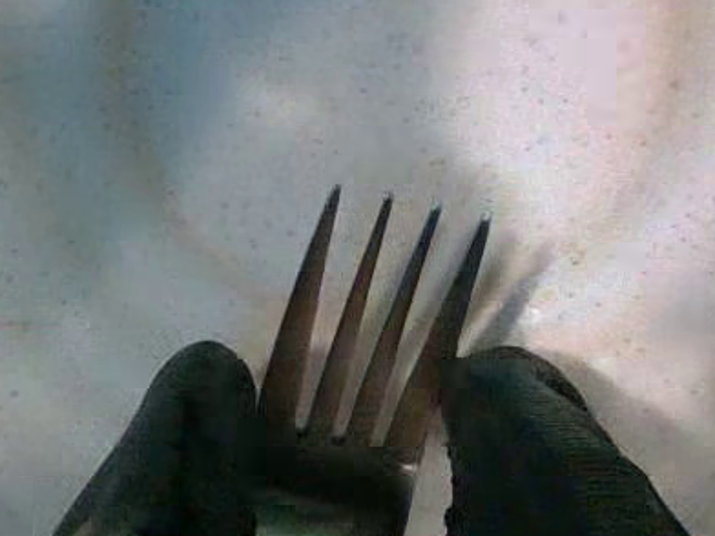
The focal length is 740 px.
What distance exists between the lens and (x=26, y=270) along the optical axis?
0.104 metres

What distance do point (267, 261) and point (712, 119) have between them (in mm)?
64

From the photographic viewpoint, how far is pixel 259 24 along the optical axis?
0.107m

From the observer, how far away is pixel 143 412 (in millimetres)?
80

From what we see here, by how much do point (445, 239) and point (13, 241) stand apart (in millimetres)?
63

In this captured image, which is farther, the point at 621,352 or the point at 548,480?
the point at 621,352

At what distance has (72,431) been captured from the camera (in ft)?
0.329

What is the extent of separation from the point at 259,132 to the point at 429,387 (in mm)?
44

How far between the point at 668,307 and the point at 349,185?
0.159 feet

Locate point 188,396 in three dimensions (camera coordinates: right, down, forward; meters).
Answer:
(-0.019, 0.015, 0.082)

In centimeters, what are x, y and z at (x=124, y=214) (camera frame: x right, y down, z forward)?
(-3.4, -0.8, 10.6)

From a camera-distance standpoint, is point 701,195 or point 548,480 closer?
point 548,480

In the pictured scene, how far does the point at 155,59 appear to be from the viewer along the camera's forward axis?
10.7 cm

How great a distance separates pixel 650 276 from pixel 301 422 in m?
0.054

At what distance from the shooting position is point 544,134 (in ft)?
0.359

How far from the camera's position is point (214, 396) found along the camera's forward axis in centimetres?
8.4

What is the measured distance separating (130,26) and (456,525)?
8.1cm

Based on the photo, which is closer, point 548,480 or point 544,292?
point 548,480

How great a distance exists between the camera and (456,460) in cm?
8.5

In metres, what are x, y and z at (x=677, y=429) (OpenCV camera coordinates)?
(0.045, 0.023, 0.106)

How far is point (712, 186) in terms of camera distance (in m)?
0.108
